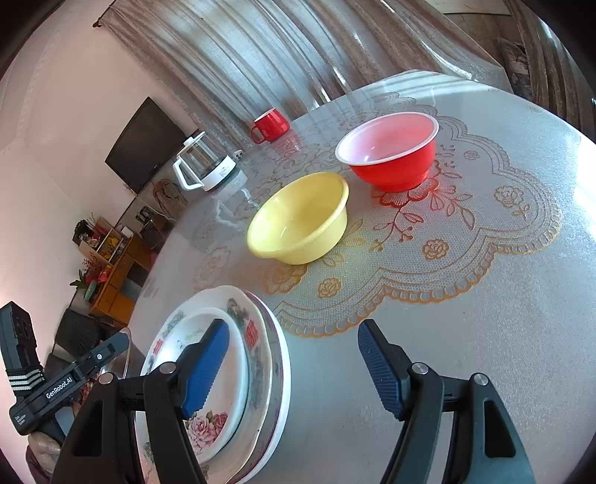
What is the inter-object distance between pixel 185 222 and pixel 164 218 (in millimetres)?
2069

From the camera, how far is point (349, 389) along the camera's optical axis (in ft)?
0.421

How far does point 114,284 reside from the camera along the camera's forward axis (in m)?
2.100

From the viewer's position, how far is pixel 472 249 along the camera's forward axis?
13.0cm

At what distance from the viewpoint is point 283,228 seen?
26.7 cm

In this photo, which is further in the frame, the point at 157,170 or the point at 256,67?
the point at 157,170

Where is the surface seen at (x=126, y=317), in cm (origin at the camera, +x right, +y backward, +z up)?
(-194.8, -210.2, -66.5)

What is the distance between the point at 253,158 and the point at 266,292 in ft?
1.711

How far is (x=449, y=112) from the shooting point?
0.793ft

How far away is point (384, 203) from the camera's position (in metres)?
0.213

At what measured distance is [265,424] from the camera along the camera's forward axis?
0.343ft

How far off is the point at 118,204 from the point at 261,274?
297.2 cm

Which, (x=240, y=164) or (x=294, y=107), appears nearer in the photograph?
(x=240, y=164)

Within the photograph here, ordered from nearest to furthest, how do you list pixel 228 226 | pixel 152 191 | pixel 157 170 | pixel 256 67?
pixel 228 226
pixel 256 67
pixel 157 170
pixel 152 191

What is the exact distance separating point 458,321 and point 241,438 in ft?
0.494

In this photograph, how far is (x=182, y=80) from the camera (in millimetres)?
1247

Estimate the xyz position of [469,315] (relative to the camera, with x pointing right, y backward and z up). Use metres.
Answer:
(0.111, -0.109, -0.035)
